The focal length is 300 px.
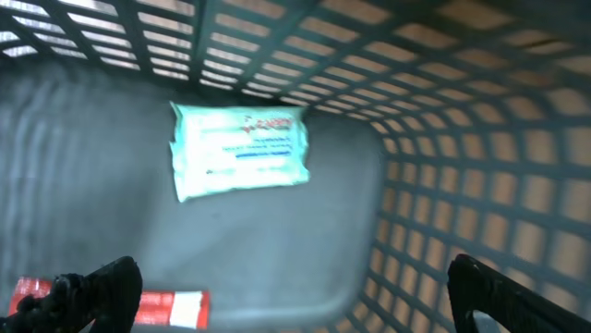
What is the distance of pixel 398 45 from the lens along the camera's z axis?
145 mm

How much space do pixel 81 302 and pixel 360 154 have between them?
297 mm

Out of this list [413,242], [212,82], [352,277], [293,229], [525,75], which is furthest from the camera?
[352,277]

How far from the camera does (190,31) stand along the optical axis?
6.50 inches

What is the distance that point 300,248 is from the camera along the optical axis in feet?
1.07

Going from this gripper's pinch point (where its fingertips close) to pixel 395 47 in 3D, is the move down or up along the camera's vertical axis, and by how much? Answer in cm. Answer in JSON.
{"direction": "up", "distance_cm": 9.2}

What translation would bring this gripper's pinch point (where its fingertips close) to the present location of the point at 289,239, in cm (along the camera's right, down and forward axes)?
(-0.6, 4.3, 22.4)

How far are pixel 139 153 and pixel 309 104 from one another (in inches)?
6.26

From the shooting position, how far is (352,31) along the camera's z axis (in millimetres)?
140

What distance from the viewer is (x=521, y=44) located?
0.405 ft

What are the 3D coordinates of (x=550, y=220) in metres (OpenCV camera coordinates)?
(0.165, 0.035, 0.192)

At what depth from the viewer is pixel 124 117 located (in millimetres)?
256

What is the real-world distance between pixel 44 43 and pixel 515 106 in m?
0.32

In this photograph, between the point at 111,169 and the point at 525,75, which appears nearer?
the point at 525,75

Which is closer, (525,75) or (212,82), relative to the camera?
(525,75)

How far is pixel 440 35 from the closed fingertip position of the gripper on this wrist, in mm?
116

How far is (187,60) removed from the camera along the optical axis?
0.686 ft

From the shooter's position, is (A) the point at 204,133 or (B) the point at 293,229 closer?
(A) the point at 204,133

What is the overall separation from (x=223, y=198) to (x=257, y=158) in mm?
55

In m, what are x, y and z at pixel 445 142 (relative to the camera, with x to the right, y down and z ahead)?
(0.129, -0.021, 0.258)

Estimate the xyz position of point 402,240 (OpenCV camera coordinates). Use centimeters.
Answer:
(10.8, 7.5, 30.4)

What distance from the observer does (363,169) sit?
1.114 feet

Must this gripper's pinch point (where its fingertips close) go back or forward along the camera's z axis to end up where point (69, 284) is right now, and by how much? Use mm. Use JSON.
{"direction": "back", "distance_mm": 24}

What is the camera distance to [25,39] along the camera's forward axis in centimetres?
19.6

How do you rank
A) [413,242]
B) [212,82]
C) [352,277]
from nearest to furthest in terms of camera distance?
1. [212,82]
2. [413,242]
3. [352,277]

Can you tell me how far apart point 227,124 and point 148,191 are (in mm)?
95

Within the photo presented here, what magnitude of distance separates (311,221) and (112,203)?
191mm
